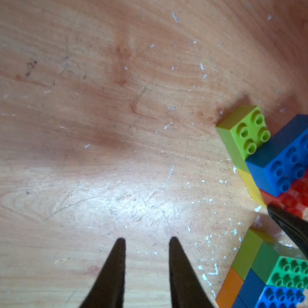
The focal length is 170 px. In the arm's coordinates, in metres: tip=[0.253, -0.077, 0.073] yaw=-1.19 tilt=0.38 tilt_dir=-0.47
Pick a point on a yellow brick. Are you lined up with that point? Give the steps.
Yellow brick: pixel (250, 184)
Where the gripper would land: (127, 196)
Gap right in the image ≈ 0.120 m
Gap up in the image ≈ 0.001 m
Image right, in the arm's axes = (cos(yaw), sin(yaw)) = (cos(-1.19), sin(-1.19)) = (0.372, -0.928)
Image up, in the arm's axes = (-sin(yaw), cos(yaw)) = (0.928, 0.372)
Move = gap right · image right + gap up · image up = 0.120 · (0.372, -0.928) + 0.001 · (0.928, 0.372) = (0.046, -0.111) m
Goal = tip + move = (0.253, -0.077) + (0.046, -0.111) = (0.299, -0.188) m
Distance to move = √(0.046² + (-0.111)²) = 0.120 m
Lined up (within 0.02 m)? 0.120 ≥ 0.02, so no
